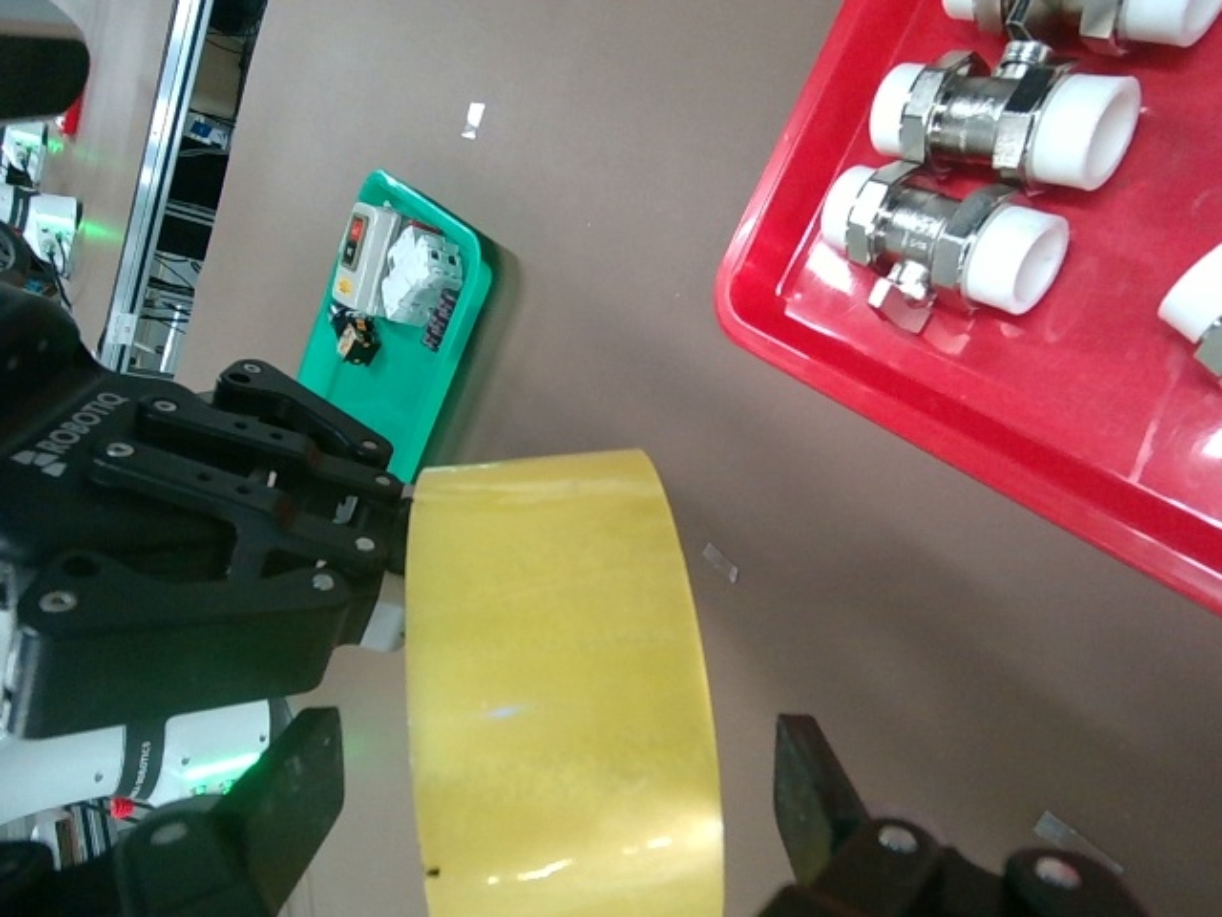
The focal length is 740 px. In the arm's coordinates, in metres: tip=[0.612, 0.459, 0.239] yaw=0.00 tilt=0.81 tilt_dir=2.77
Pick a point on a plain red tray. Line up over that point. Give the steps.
Plain red tray: pixel (1075, 405)
Going straight down, the gripper lands at: (968, 642)
Gap right in the picture: about 0.054 m
Gap up in the picture: about 0.103 m
Picture right, in the arm's axes = (cos(yaw), sin(yaw)) = (cos(0.00), sin(0.00)) = (1.000, 0.000)
Picture up, in the arm's axes = (-sin(yaw), cos(yaw)) = (0.000, 1.000)
Move = gap right * picture right + gap up * picture up = 0.054 * (1.000, 0.000) + 0.103 * (0.000, 1.000) = (0.054, 0.103) m
Goal = tip + move = (0.612, 0.459) + (0.054, 0.103) = (0.666, 0.562) m
Length of the move = sqrt(0.054^2 + 0.103^2) = 0.116 m
Lined up to begin with (within 0.02 m)? 0.116 >= 0.02, so no
